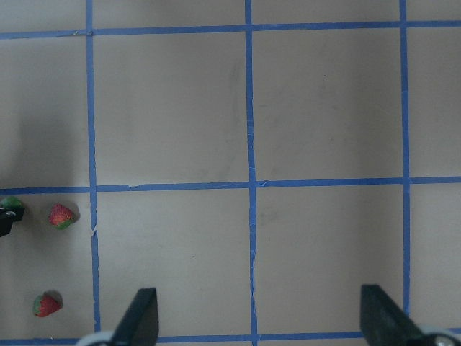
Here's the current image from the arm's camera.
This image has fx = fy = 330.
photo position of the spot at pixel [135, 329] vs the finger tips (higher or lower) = Lower.
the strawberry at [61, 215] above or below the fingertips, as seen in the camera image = Above.
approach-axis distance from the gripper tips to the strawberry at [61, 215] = 31.9cm.
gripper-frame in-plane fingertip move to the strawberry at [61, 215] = 26.2cm to the left and 3.7cm down.
